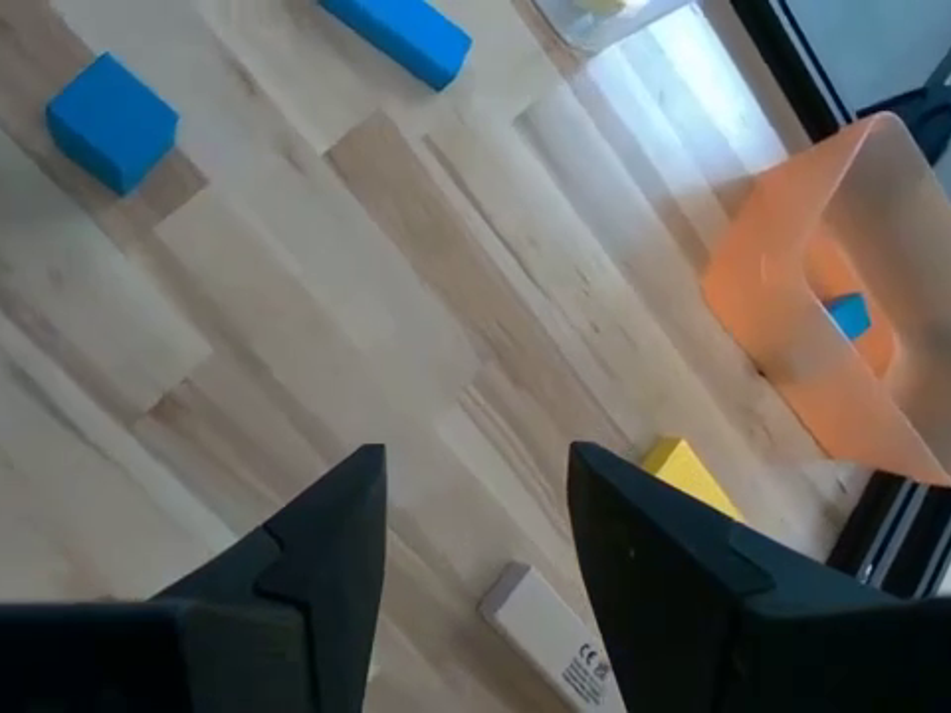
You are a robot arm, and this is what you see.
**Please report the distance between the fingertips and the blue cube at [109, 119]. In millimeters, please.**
About 185 millimeters

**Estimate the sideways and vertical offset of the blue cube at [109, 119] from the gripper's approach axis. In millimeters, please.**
Left 117 millimeters / up 55 millimeters

